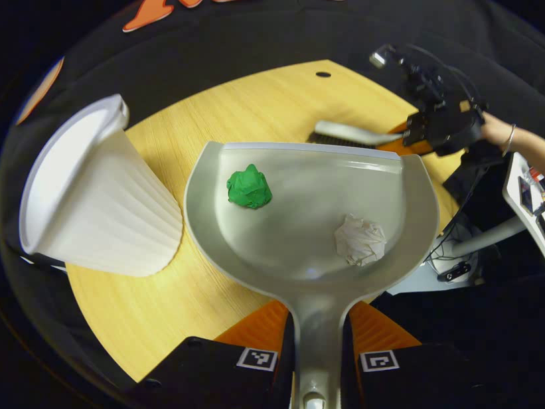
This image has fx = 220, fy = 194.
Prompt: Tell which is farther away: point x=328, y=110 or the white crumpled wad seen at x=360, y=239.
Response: Point x=328, y=110.

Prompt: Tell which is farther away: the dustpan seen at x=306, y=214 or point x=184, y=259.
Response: Point x=184, y=259.

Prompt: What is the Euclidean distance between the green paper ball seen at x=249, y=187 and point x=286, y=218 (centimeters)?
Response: 4 centimeters.

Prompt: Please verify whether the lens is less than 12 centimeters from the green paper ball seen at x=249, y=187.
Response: No.

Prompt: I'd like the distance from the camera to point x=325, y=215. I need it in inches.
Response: 7 inches.

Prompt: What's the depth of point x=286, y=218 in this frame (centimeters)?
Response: 17 centimeters.

